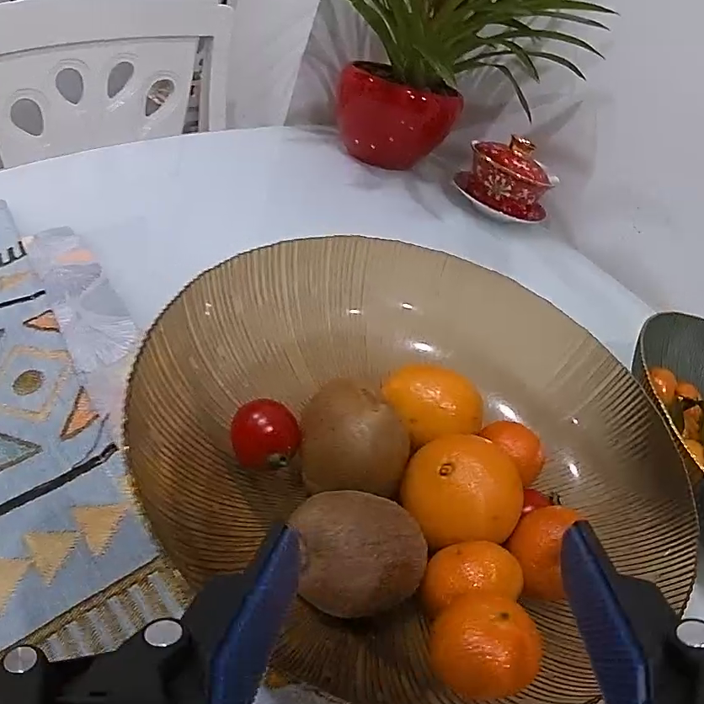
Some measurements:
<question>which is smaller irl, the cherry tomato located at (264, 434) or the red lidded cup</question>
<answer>The cherry tomato</answer>
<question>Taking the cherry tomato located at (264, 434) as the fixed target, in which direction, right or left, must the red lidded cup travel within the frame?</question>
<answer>Left</answer>
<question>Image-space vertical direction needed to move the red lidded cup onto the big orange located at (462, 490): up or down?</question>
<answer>Down</answer>
